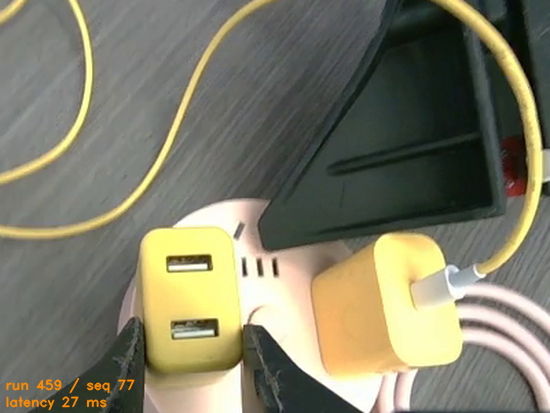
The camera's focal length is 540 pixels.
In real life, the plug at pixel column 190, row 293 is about 37 mm long.
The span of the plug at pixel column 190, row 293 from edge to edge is 25 mm.
